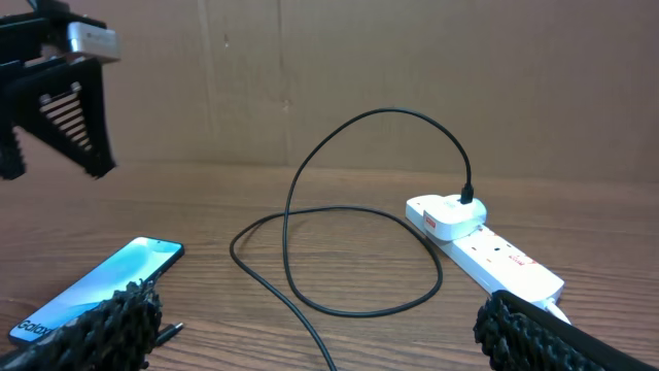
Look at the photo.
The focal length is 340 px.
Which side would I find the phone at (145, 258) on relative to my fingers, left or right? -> left
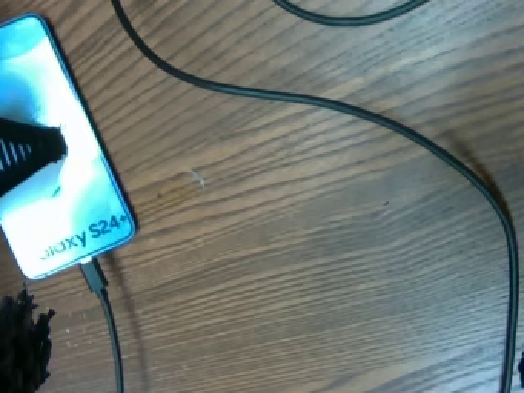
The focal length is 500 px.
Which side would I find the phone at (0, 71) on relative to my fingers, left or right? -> left
